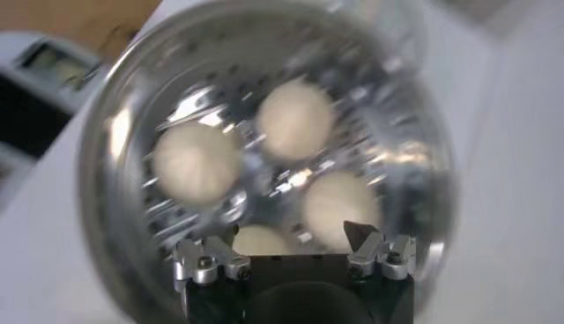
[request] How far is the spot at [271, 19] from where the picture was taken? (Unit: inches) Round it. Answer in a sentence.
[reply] Along the camera's viewing axis, the spot at [271, 19] is 11 inches out.
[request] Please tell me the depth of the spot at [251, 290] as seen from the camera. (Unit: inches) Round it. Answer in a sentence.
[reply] The camera sees the spot at [251, 290] at a depth of 5 inches.
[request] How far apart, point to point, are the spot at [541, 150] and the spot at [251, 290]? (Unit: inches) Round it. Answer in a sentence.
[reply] A straight line from the spot at [541, 150] to the spot at [251, 290] would be 28 inches long.
